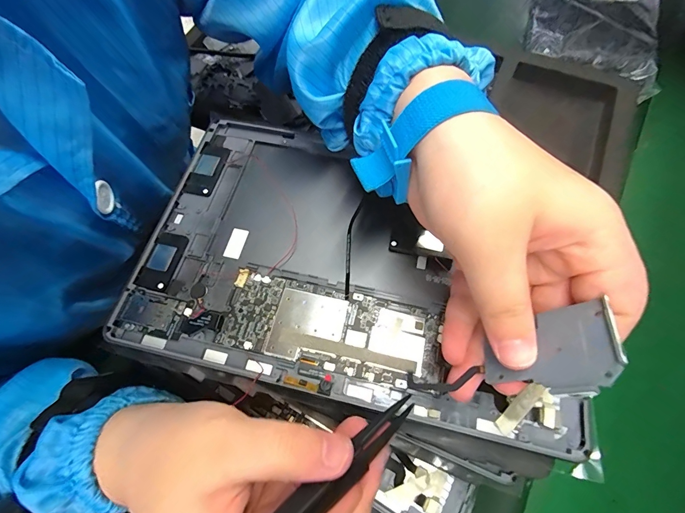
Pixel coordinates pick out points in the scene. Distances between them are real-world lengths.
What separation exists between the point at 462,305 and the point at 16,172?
0.21m

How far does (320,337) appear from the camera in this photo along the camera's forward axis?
19.4cm

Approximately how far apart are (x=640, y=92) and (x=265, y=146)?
0.41 m

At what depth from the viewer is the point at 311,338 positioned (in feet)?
0.64

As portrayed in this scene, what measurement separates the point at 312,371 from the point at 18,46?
0.19 metres

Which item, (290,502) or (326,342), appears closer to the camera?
(290,502)

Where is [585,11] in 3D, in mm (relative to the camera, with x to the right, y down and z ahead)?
(290, -293, 417)

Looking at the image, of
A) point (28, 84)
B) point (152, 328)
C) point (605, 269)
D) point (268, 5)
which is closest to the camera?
point (605, 269)

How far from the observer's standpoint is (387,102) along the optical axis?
0.17 metres

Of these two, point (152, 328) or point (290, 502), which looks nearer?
point (290, 502)

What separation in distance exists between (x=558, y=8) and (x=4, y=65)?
0.54m

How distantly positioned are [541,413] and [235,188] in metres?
0.22

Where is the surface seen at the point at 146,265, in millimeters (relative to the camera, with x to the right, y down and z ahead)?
(-120, 6, 217)

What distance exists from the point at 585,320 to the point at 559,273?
0.02m

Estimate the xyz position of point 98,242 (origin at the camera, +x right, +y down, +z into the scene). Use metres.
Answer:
(-0.165, -0.009, 0.239)

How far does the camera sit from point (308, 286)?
20.8 centimetres

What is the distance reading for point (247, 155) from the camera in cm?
25.3

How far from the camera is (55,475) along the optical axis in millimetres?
157

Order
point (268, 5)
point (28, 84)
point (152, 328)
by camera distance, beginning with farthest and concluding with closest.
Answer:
1. point (268, 5)
2. point (152, 328)
3. point (28, 84)

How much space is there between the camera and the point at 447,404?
0.18 metres

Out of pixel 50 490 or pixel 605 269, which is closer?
pixel 605 269

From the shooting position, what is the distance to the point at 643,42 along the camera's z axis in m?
0.40

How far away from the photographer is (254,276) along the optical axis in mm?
211
